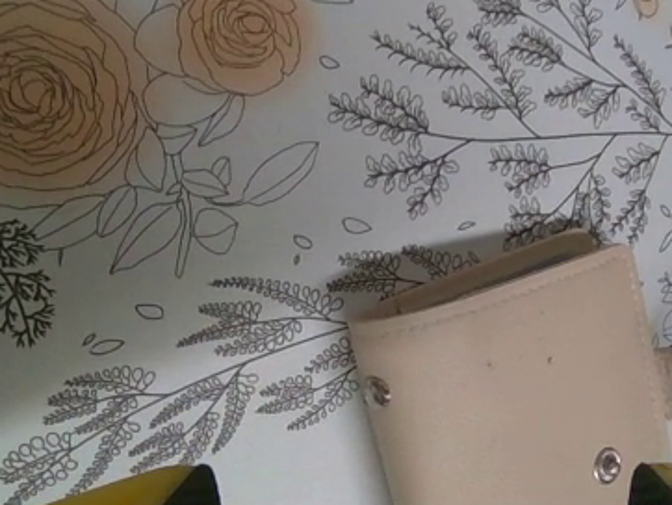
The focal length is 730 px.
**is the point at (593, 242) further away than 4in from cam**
Yep.

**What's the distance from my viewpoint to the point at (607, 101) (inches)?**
7.6in.

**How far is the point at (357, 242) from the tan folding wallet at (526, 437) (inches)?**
2.3in.

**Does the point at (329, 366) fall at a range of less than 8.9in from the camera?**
Yep.

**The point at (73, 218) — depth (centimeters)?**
14.3cm.

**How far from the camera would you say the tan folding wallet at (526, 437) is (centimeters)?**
16.2cm.

